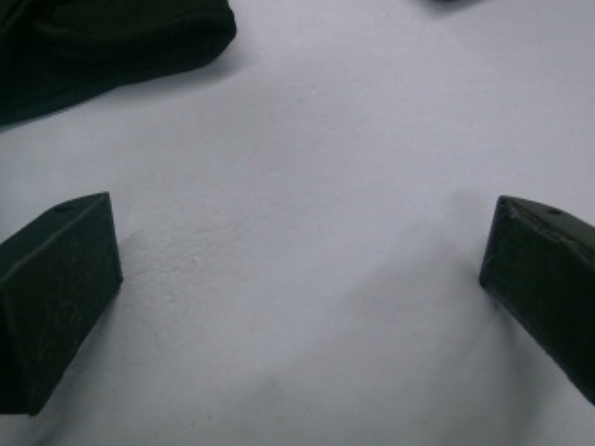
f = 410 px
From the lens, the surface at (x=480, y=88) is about 13.1 cm away.
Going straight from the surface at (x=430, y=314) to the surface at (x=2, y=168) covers 12.0 cm.
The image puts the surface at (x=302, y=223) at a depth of 10.6 cm.
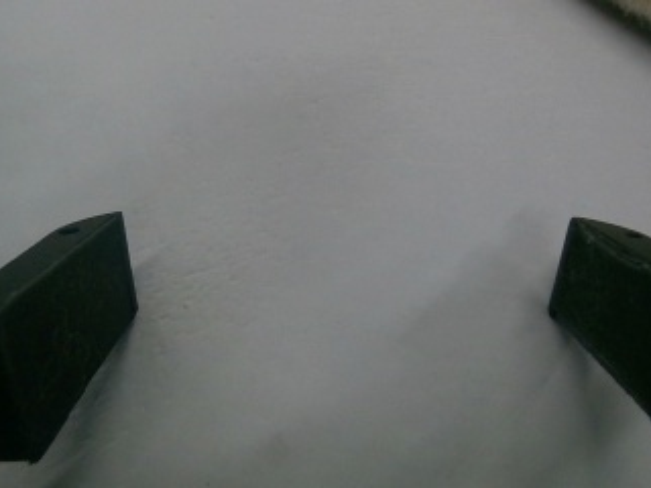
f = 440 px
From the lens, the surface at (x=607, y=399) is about 9.4 cm away.
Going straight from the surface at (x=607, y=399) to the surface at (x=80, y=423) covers 10.9 cm.
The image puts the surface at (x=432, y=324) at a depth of 9.9 cm.
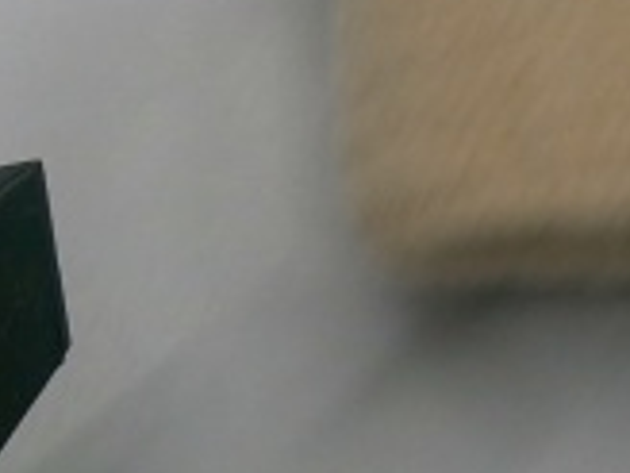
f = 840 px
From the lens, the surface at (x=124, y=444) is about 12.6 cm away.
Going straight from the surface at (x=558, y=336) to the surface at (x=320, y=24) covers 7.2 cm.
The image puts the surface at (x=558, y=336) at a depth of 13.2 cm.
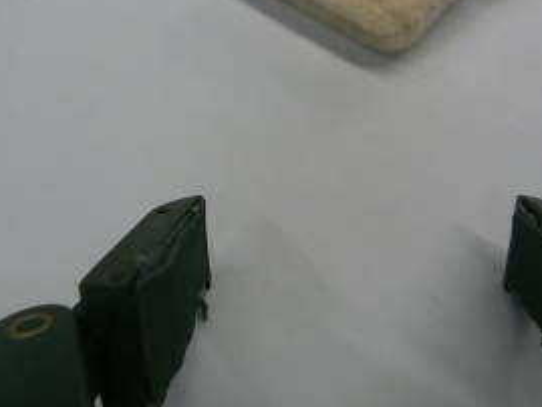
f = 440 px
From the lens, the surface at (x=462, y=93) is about 12.9 cm away.
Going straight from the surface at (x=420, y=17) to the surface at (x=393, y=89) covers 2.2 cm.
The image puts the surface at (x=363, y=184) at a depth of 11.7 cm.
